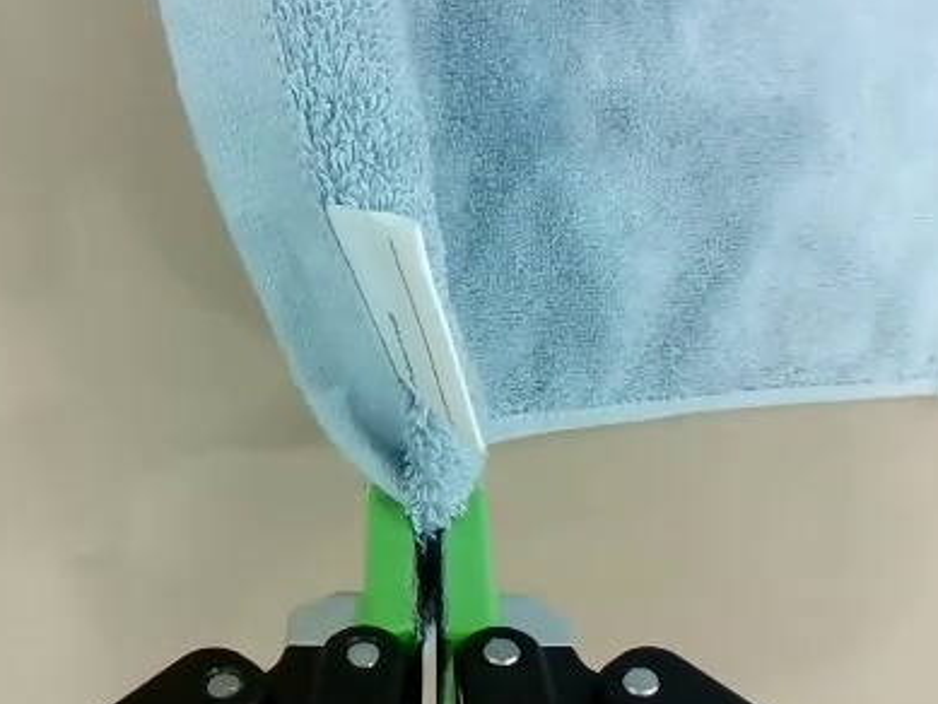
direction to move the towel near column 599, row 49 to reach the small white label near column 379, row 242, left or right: left
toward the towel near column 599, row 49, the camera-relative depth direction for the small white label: farther
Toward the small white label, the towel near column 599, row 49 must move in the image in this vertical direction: down.
